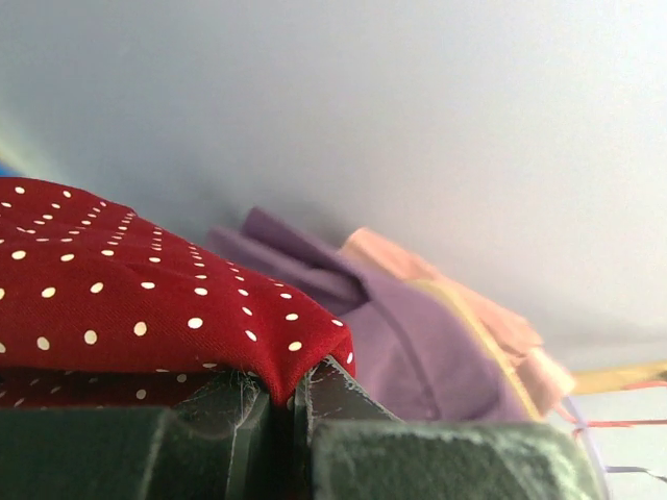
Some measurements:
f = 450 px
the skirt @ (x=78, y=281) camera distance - 106 mm
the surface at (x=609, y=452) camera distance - 407 mm
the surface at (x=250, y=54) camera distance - 403 mm
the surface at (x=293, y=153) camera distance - 457 mm
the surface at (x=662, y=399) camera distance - 434 mm
